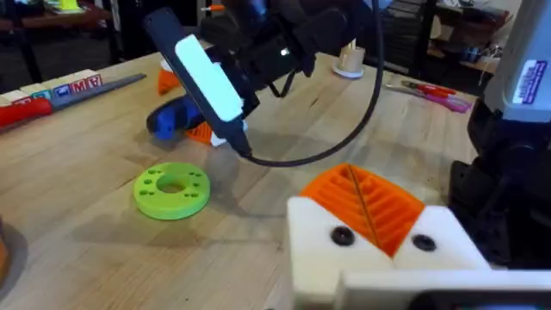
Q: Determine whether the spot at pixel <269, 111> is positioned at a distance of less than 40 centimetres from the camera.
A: no
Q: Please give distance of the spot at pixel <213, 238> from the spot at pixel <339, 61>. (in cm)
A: Somewhere around 63.0 centimetres.
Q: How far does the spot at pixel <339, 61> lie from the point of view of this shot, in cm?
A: 81.9 centimetres from the camera.
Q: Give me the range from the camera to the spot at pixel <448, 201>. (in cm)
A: Estimated at 45.3 centimetres.
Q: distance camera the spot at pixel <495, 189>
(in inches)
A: 15.1 inches, roughly.
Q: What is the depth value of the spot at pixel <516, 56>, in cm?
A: It's roughly 32.5 centimetres from the lens.
